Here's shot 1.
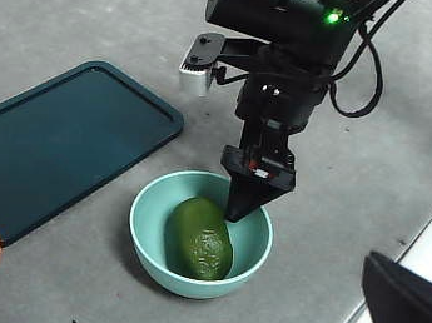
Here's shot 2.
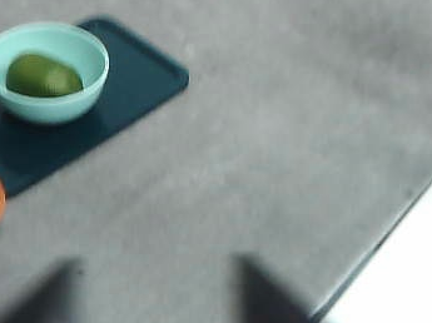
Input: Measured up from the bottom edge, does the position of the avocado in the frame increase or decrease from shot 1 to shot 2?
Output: Increase
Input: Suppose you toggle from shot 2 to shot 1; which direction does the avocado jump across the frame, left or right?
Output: Right
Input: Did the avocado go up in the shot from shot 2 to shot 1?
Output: No
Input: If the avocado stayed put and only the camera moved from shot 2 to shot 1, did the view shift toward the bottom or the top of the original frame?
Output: The top
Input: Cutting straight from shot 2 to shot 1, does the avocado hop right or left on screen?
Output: Right
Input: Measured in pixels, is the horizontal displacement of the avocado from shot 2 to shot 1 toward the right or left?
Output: Right
